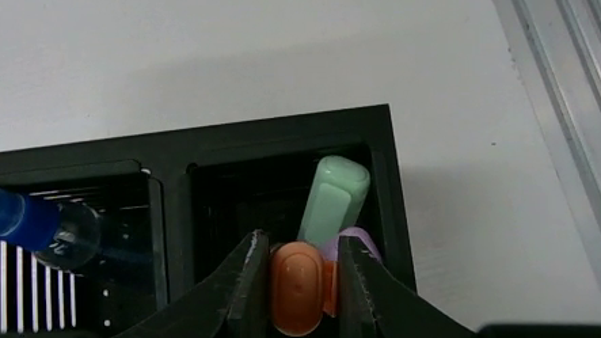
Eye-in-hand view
Would the green marker at (334, 198) lead if the green marker at (334, 198) and the orange marker at (303, 289) got reeled in toward the camera together?

No.

If the orange marker at (303, 289) were moved to exactly where the green marker at (334, 198) is, would it look bigger in the photo?

No.

